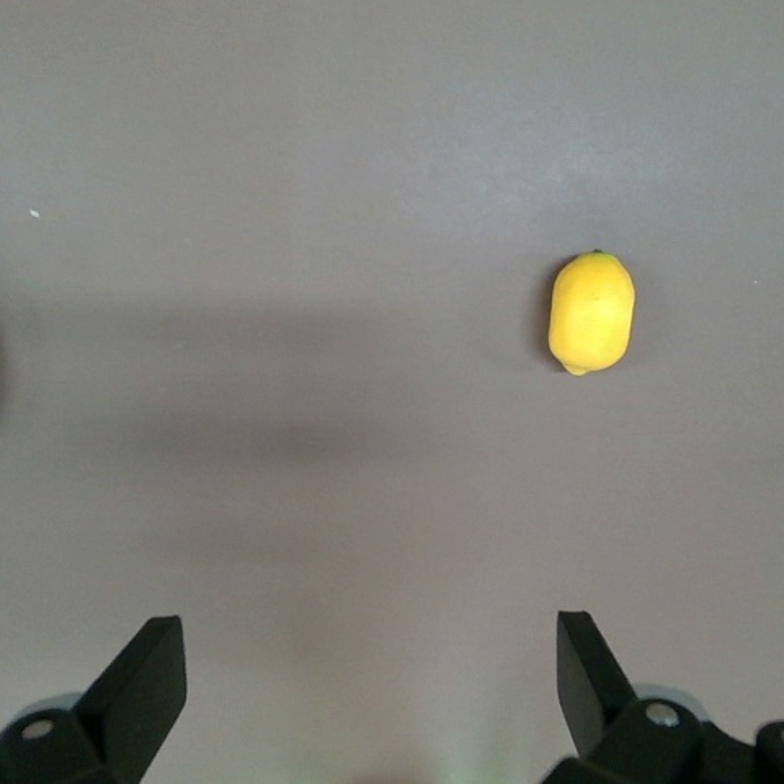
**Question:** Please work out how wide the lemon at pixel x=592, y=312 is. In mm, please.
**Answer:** 58 mm

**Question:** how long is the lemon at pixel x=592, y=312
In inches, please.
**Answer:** 3.5 in

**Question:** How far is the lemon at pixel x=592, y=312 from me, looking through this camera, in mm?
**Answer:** 442 mm

